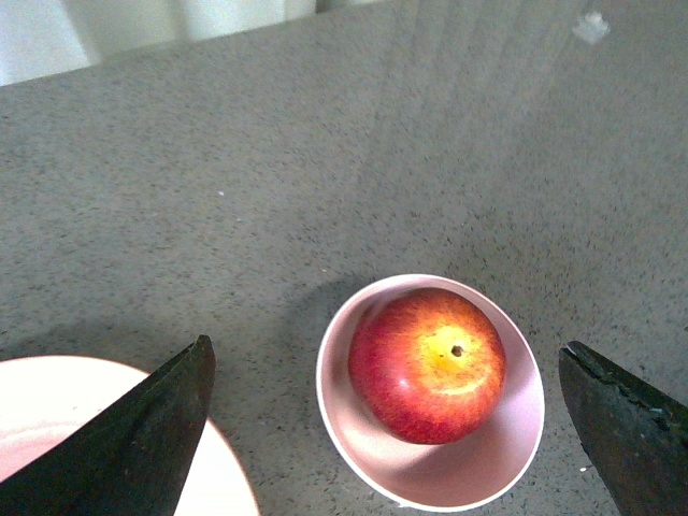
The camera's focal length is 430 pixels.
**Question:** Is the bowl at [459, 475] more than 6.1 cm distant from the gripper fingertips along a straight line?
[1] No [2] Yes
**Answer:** 2

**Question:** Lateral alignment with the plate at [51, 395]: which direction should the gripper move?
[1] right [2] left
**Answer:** 2

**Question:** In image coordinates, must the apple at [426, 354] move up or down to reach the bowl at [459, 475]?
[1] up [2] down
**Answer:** 2

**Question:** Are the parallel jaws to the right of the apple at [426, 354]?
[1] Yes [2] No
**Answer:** 2

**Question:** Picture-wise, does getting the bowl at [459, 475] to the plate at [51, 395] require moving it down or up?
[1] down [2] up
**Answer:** 2

